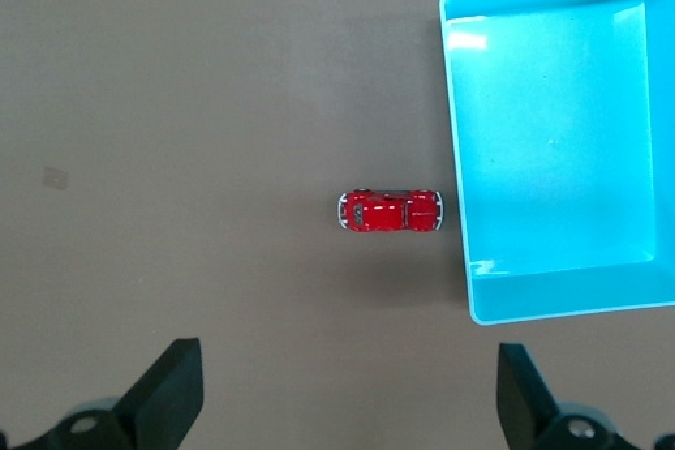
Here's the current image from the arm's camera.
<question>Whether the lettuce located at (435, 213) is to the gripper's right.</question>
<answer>I can't see the lettuce here.</answer>
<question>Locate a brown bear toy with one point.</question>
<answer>I don't see any brown bear toy in this image.</answer>
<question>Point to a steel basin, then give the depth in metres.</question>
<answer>I can't answer that: there isn't a steel basin in the photo.</answer>
